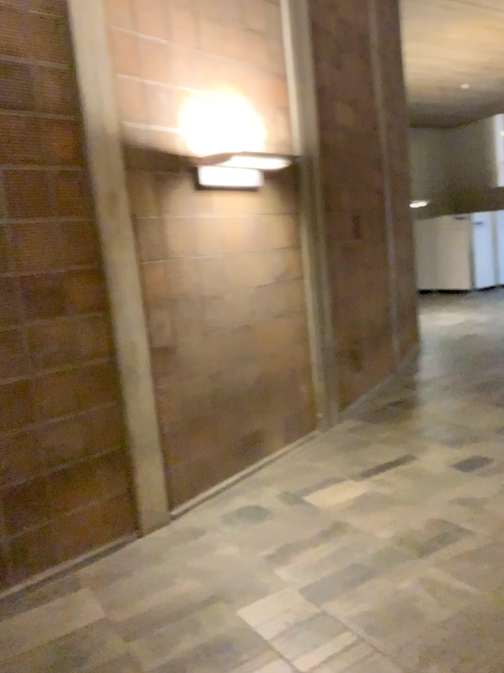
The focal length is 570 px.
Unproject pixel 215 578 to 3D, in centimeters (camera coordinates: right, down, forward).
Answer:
(-18, 117, 277)

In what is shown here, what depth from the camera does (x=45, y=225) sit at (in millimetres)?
2861

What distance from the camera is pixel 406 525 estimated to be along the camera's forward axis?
10.1 ft

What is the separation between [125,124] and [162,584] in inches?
95.5

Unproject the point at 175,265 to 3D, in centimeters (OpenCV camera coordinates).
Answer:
(-47, -43, 351)

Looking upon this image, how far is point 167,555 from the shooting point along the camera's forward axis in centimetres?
304

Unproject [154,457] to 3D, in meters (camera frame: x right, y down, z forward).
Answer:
(-0.58, 0.71, 3.40)

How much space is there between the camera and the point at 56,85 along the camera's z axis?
2.88 metres

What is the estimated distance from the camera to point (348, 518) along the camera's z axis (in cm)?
325

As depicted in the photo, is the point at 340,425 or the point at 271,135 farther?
the point at 340,425

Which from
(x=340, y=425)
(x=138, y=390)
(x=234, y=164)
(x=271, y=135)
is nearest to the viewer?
(x=138, y=390)

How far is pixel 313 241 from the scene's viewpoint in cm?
468

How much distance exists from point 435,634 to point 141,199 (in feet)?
8.50

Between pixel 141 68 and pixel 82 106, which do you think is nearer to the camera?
pixel 82 106

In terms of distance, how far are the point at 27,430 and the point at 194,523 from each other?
114 centimetres

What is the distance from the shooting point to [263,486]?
381cm

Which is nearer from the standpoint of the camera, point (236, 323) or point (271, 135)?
point (236, 323)

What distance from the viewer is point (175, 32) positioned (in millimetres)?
3475

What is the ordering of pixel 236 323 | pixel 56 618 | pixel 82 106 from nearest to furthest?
pixel 56 618, pixel 82 106, pixel 236 323

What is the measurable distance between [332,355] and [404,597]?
262 cm

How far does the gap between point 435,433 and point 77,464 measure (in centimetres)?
276

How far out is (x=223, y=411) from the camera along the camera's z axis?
3889 millimetres

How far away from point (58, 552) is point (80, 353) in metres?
1.04
